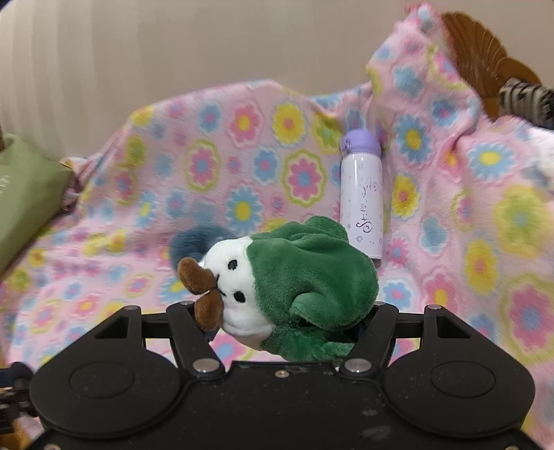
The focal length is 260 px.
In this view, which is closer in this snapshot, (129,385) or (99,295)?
(129,385)

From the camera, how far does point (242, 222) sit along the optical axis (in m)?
0.401

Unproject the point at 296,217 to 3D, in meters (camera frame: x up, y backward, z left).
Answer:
(0.018, -0.388, -0.019)

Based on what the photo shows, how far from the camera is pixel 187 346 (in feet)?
0.205

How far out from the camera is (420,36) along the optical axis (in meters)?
0.251

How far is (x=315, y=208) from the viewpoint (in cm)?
38.3

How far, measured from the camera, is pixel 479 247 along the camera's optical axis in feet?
0.664

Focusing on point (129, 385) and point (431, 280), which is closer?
point (129, 385)

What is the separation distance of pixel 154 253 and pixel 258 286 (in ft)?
1.297

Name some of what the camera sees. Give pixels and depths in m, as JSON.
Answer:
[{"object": "plain cream wall", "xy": [173, 45], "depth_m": 0.353}]

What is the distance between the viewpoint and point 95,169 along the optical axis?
1.444 feet

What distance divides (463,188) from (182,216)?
1.355ft

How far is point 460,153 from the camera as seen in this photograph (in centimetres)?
25.2

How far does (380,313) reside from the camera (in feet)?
0.278

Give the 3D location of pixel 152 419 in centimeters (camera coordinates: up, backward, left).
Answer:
(-3.7, -3.6, 2.6)

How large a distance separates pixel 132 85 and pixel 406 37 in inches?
19.38

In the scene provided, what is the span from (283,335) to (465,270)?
0.230m

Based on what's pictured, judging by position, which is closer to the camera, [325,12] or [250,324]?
[250,324]
